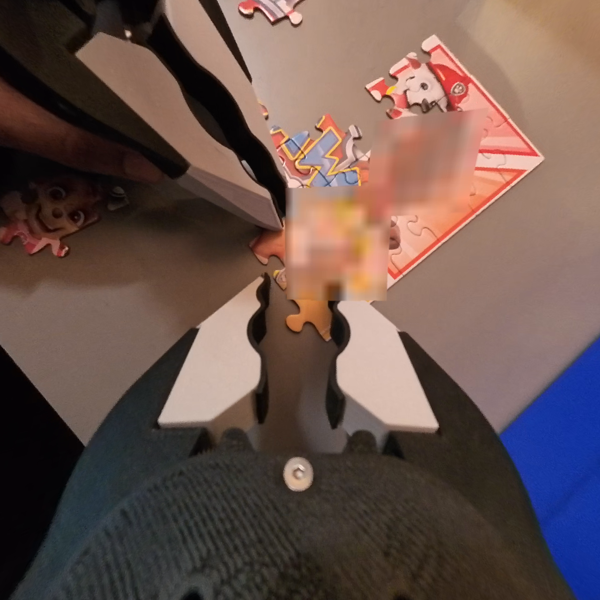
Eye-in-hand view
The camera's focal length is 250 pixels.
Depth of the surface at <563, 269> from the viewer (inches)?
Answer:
6.7
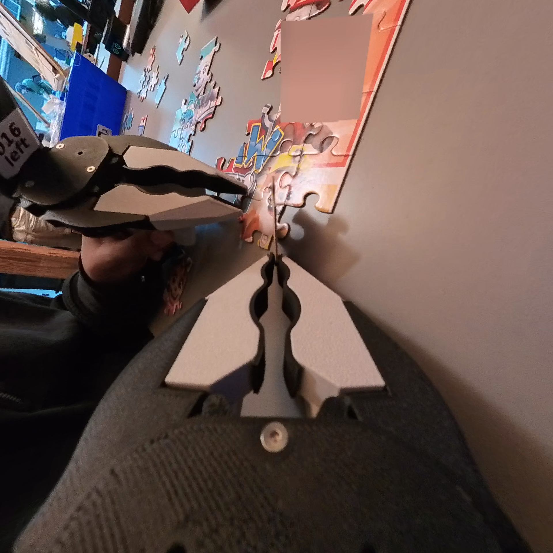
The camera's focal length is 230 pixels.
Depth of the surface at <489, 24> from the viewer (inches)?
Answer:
3.7
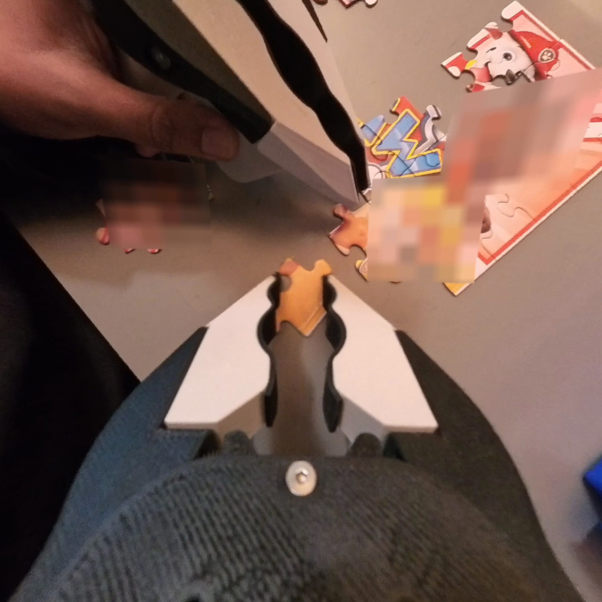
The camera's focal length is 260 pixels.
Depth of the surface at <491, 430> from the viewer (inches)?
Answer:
2.4
